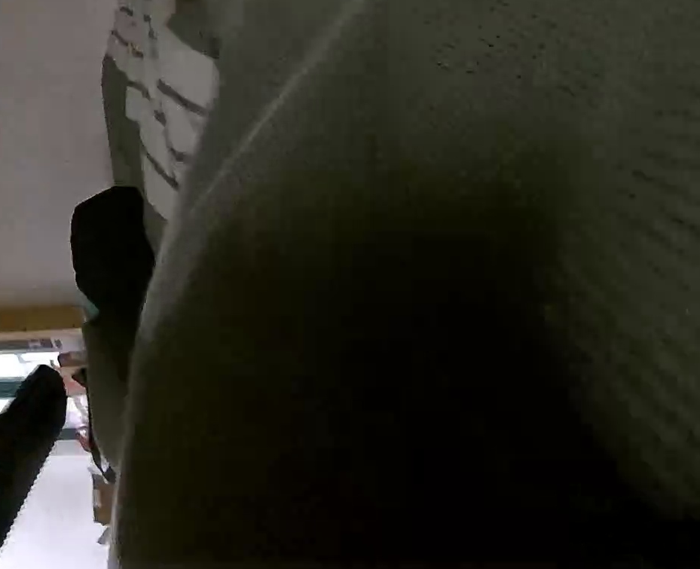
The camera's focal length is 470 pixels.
From the camera's point of view, which is nearer: pixel (x=39, y=102) or pixel (x=94, y=366)? pixel (x=94, y=366)
What's the length of the vector from pixel (x=94, y=161) to pixel (x=94, y=366)? Report lengths in cm. 76.0
What's the length of the vector from pixel (x=39, y=102) to pixel (x=51, y=42)? Report lengths in cm. 16.7
Is distance camera to pixel (x=81, y=122) smaller than 50 cm? Nope.
pixel (x=66, y=266) further from lens than pixel (x=51, y=42) Yep.
